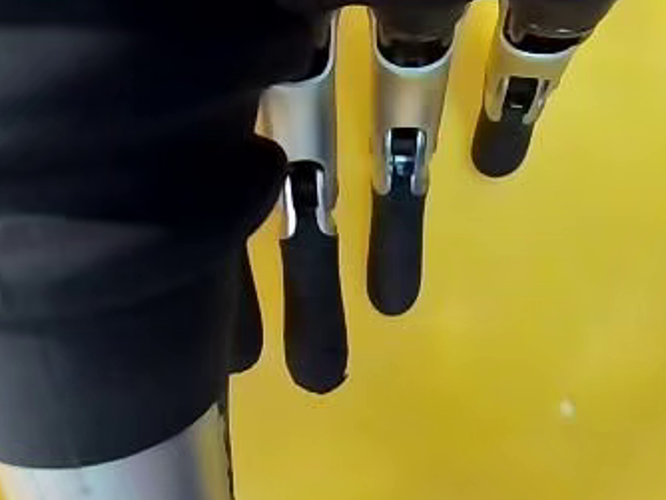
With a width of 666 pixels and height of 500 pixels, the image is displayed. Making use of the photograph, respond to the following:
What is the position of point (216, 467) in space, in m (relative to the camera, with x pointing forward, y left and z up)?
(0.066, 0.013, -0.025)

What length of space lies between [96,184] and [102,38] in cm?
1.1

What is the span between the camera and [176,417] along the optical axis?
0.195ft

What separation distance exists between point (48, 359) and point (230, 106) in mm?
28

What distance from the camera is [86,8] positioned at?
0.142ft

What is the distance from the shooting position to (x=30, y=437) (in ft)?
0.18

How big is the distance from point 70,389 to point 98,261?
1.3 cm

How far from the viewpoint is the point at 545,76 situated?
12.9 cm

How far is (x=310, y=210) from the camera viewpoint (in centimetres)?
12.8

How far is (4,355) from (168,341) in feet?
0.05

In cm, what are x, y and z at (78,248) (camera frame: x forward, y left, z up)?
(4.9, 2.1, 0.0)

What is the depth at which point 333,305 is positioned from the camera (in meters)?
0.14

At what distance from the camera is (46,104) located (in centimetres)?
4.5

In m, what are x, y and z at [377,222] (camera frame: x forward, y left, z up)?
(0.141, -0.010, 0.006)

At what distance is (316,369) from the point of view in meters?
0.14

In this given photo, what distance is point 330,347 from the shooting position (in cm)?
14.0
